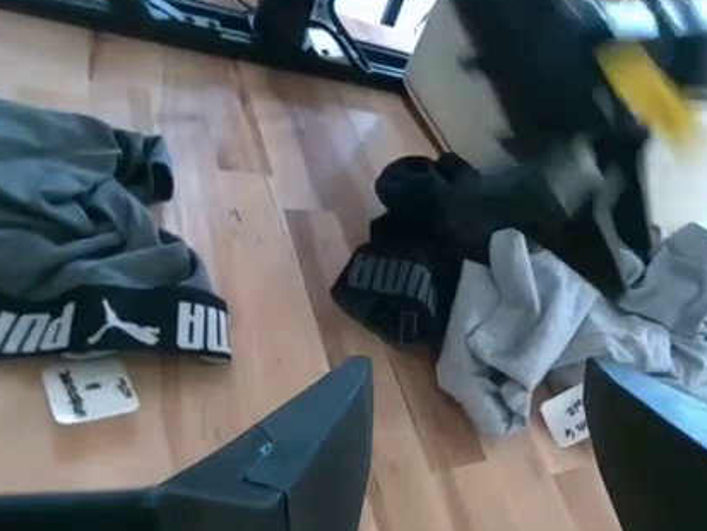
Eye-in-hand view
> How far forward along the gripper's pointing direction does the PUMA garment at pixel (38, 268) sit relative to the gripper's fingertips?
17.7cm.
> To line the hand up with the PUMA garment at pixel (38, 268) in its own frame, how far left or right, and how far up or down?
Left by 22.0cm, then down by 3.7cm.
